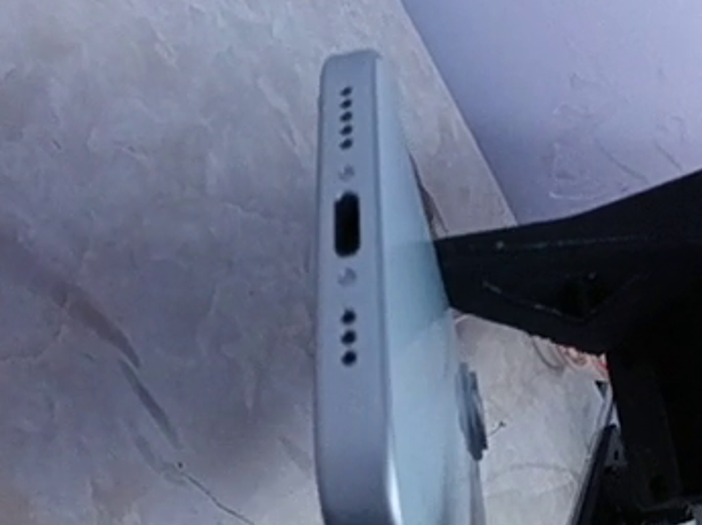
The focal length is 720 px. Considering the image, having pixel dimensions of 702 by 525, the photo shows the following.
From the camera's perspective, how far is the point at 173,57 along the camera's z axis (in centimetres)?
31.9

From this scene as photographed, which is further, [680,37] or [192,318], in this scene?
[680,37]

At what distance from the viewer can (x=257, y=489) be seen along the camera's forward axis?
0.831 ft

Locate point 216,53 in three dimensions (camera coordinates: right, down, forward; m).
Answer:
(-0.069, -0.104, 0.350)

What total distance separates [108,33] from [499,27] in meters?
0.505

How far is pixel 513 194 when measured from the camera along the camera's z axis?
28.73 inches

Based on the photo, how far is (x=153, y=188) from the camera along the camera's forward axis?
0.275 m

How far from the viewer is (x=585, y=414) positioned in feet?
1.940

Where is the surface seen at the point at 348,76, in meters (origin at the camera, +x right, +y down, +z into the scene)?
(0.000, -0.024, 0.091)

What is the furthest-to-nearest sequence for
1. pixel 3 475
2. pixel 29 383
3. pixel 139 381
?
pixel 139 381 > pixel 29 383 > pixel 3 475

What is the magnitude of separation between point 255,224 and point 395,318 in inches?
9.84

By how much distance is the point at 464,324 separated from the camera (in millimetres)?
461

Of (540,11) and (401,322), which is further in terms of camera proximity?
(540,11)

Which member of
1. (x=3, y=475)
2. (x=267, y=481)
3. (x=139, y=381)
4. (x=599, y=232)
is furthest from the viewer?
(x=267, y=481)

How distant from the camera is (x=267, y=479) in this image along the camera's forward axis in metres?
0.260

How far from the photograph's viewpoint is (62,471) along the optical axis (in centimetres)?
19.2

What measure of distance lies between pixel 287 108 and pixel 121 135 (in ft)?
0.439

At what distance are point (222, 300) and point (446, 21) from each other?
1.748ft

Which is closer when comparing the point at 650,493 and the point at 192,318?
the point at 650,493

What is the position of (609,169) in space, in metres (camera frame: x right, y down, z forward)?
(0.257, -0.091, 0.682)

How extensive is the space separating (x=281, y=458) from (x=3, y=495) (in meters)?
0.119

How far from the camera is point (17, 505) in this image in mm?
175

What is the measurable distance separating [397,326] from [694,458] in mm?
129
